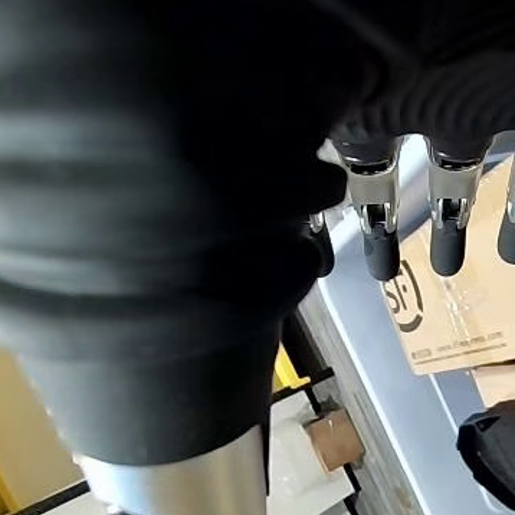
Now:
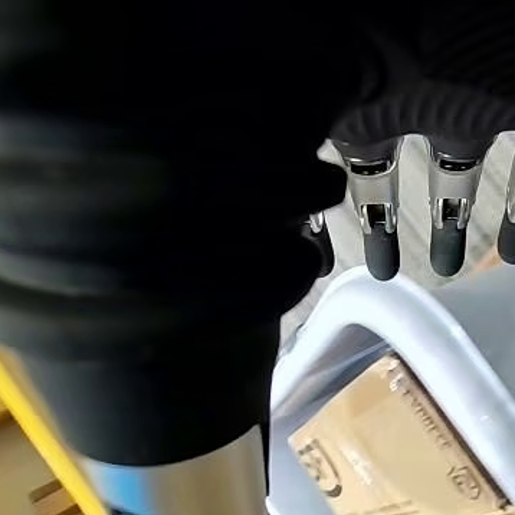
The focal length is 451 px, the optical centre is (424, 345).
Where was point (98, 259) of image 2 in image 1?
on the gripper
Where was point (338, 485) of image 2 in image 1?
[419, 316]
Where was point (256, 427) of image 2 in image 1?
on the gripper
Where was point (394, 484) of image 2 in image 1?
[488, 312]
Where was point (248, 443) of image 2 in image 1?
on the gripper
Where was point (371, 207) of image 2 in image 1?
on the gripper
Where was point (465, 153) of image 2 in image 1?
on the gripper
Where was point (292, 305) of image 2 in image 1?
on the gripper
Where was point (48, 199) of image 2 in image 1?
on the gripper
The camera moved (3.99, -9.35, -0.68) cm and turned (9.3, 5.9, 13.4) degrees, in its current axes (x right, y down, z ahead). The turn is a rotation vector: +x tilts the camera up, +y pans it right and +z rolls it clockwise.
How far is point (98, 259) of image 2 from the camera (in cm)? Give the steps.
In image 1: it moves with the camera, so can't triangulate
Estimated depth ≈ 4.7 cm
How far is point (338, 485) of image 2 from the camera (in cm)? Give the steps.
In image 1: (419, 316)
Lens distortion: small
Without the rotation = (419, 316) rotated by (-9.3, -5.9, -13.4) degrees = (374, 396)
Parallax in y = 396 − 485 = -89 px
Pixels from centre = 396 − 345 = 51 px
Depth = (focal length × move down − pixels from centre × move ahead) / parallax = (451 × (-9.35) − 51 × (-0.68)) / (-89) = (-4216.85 − (-34.68)) / (-89) = -4182.17 / (-89) = 47.0 cm
